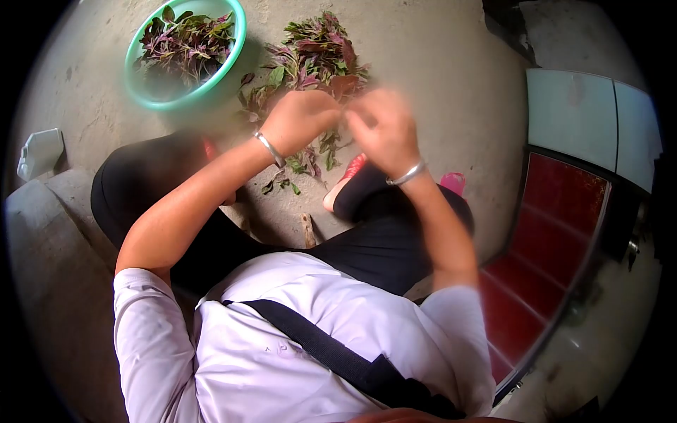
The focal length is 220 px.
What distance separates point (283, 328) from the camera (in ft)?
0.56

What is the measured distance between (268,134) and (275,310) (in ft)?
0.59

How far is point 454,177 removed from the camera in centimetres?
82.4

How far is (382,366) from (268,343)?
9.7 cm

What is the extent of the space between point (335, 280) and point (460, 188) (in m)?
0.85

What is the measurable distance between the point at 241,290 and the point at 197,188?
14.4 cm

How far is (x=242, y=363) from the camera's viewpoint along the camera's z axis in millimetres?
122

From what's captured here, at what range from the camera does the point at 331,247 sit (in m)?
0.44

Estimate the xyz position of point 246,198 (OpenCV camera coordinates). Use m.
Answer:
(-0.278, -0.033, 0.623)

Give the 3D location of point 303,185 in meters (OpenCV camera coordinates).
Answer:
(-0.104, -0.075, 0.671)

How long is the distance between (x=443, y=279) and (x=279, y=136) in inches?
12.33

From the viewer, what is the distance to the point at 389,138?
0.746ft

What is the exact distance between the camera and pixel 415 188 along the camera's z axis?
0.820ft

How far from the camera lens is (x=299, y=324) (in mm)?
182

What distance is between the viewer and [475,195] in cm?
99.3

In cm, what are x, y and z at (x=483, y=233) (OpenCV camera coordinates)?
(89.5, 14.9, 110.0)

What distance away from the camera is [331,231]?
76.0cm
